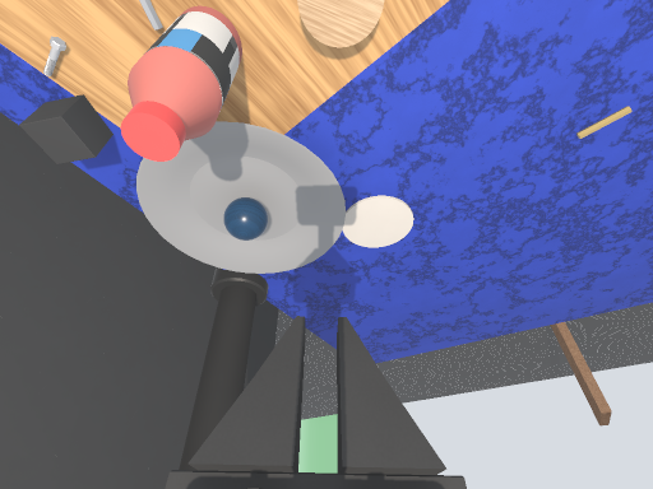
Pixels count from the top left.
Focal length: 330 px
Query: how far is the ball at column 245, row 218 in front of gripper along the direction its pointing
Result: approximately 19.8 cm
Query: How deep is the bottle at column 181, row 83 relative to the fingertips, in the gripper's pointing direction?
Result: approximately 12.8 cm
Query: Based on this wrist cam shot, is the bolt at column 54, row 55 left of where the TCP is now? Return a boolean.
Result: true
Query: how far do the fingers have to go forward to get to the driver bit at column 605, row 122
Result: approximately 24.4 cm
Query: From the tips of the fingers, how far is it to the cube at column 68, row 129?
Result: approximately 30.1 cm
